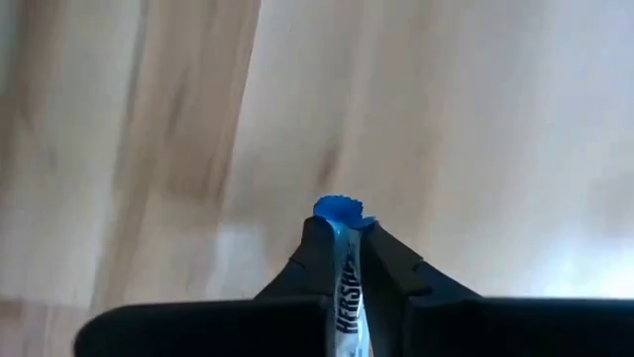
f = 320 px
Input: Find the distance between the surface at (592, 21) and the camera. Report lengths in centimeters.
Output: 15.4 centimeters from the camera.
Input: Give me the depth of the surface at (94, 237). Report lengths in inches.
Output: I'd say 5.0 inches.
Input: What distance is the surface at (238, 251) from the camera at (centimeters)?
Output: That's 13.6 centimeters.
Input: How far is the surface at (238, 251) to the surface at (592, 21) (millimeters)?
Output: About 198 millimeters apart.
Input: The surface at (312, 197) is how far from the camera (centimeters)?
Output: It's 13.9 centimeters away.
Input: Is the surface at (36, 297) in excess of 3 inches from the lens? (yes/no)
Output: yes
